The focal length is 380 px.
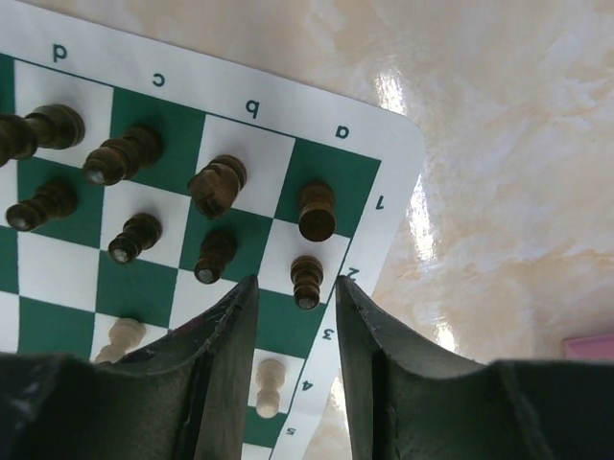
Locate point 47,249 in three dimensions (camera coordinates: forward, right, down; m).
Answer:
(0.174, -0.122, 0.008)

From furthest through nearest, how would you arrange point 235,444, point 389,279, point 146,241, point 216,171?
point 389,279 > point 146,241 > point 216,171 > point 235,444

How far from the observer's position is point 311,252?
175 mm

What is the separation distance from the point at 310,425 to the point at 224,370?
0.543 feet

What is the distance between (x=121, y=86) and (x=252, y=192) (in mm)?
66

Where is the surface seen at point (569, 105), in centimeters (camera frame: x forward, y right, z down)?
(15.1, 10.6, -5.2)

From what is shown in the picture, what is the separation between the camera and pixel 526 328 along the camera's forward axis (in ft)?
0.638

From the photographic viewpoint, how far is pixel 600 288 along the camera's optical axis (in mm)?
185

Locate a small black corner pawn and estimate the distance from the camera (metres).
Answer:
[307, 281], 0.160 metres

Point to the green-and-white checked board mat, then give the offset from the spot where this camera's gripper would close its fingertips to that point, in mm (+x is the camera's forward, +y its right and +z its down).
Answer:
(297, 117), offset (2, 0, -67)

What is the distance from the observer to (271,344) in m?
0.197

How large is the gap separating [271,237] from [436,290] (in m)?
0.086

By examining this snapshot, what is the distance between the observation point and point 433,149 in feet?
0.516

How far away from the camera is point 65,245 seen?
6.83 inches

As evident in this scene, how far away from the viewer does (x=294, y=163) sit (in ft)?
0.521

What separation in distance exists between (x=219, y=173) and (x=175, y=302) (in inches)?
3.23

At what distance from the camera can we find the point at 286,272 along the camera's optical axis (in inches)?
7.07

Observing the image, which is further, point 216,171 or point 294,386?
point 294,386
